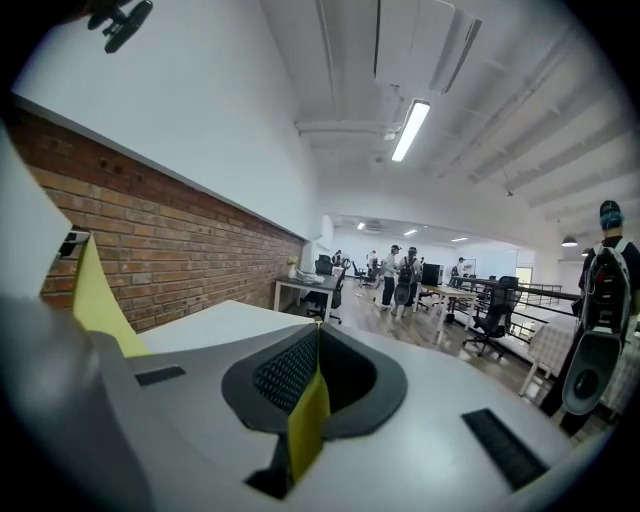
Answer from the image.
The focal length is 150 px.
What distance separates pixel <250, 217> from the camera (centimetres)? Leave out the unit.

134

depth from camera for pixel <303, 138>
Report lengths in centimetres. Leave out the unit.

199

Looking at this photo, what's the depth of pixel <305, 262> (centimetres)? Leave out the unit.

337

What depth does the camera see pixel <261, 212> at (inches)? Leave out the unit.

50

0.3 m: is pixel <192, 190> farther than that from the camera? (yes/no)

yes

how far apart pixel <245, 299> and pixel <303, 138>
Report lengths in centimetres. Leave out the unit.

235

